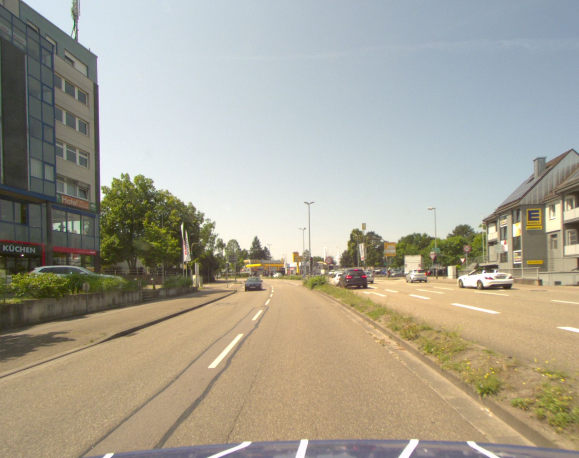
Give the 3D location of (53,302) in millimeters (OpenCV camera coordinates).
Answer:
(-8987, 2875, 12593)

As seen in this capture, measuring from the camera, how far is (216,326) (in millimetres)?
10586

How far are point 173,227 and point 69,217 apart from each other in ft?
109

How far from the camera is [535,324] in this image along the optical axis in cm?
773

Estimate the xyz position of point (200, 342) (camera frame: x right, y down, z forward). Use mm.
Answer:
(-2266, 2925, 8106)

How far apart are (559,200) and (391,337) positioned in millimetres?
34644

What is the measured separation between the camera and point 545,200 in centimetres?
3289

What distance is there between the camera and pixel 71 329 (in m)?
10.8

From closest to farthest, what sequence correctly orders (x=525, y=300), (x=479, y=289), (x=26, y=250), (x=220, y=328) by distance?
(x=220, y=328) → (x=525, y=300) → (x=479, y=289) → (x=26, y=250)

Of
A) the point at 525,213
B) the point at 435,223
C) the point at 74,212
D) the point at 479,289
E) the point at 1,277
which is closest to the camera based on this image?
the point at 1,277

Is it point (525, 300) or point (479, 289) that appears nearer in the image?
point (525, 300)

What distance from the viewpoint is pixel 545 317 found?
873cm

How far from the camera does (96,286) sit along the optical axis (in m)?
16.2

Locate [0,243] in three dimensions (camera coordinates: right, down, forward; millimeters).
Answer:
(-20559, 1238, 24323)

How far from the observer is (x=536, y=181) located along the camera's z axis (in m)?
33.7

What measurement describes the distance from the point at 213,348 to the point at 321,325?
12.3 ft

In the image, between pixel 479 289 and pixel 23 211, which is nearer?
pixel 479 289

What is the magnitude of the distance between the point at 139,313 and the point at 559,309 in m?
16.6

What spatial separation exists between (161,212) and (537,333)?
2588 inches

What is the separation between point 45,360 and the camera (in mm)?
6985

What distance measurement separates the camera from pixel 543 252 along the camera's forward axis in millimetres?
32386

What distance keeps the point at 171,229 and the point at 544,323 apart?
63304 millimetres

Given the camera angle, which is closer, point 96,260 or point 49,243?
point 49,243
